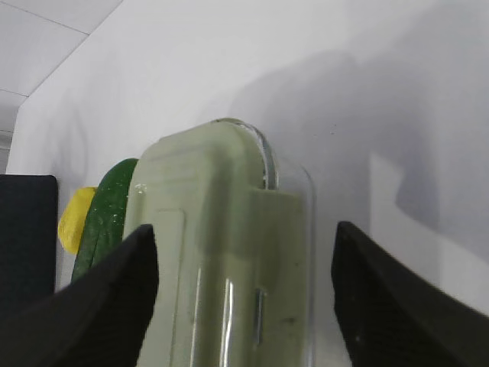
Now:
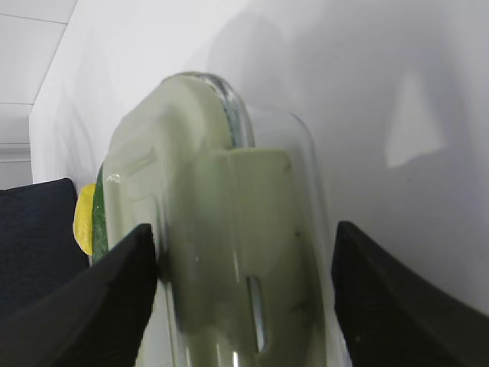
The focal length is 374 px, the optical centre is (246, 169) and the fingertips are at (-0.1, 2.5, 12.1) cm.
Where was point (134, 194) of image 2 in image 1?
[161, 206]
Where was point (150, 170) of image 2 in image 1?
[185, 190]
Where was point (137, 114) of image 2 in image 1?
[180, 140]
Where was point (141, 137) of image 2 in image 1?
[182, 161]
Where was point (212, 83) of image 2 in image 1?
[256, 135]
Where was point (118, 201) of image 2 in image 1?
[141, 209]
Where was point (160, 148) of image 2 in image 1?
[202, 175]
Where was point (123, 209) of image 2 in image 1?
[144, 216]
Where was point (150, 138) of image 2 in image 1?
[192, 164]
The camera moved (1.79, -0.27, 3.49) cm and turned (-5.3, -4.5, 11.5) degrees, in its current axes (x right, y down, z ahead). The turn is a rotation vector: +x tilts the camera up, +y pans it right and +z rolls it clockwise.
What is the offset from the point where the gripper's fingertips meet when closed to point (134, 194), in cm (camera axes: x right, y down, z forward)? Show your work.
In image 1: (161, 206)
Lens distortion: small
Corrected for the turn = (161, 206) rotated by (5.3, 4.5, -11.5) degrees = (197, 184)
Disparity in x = 197 - 134 = 63 px
Pixels from centre = 197 - 246 = -49 px
Depth = (focal length × move right - pixels from centre × move ahead) / disparity = (374 × 1.79 - (-49) × 3.49) / 63 = (669.46 - (-171.01)) / 63 = 840.47 / 63 = 13.3 cm
Right of the camera = (x - centre x) × depth / focal length = (134 - 246) × 13.3 / 374 = -4.0 cm
Down from the camera = (y - centre y) × depth / focal length = (194 - 169) × 13.3 / 374 = 0.9 cm
From the fingertips = (right, down, depth) - fingertips = (-4.0, 0.9, 13.3) - (-0.1, 2.5, 12.1) = (-3.9, -1.6, 1.2) cm
Between the fingers? no
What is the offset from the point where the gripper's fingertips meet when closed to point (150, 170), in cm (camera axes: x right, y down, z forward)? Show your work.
In image 1: (185, 190)
Lens distortion: small
Corrected for the turn = (185, 190) rotated by (5.3, 4.5, -11.5) degrees = (217, 164)
Disparity in x = 217 - 150 = 67 px
Pixels from centre = 217 - 246 = -29 px
Depth = (focal length × move right - pixels from centre × move ahead) / disparity = (374 × 1.79 - (-29) × 3.49) / 67 = (669.46 - (-101.21)) / 67 = 770.67 / 67 = 11.5 cm
Right of the camera = (x - centre x) × depth / focal length = (150 - 246) × 11.5 / 374 = -3.0 cm
Down from the camera = (y - centre y) × depth / focal length = (170 - 169) × 11.5 / 374 = 0.0 cm
From the fingertips = (right, down, depth) - fingertips = (-3.0, 0.0, 11.5) - (-0.1, 2.5, 12.1) = (-2.9, -2.5, -0.6) cm
Between the fingers? no
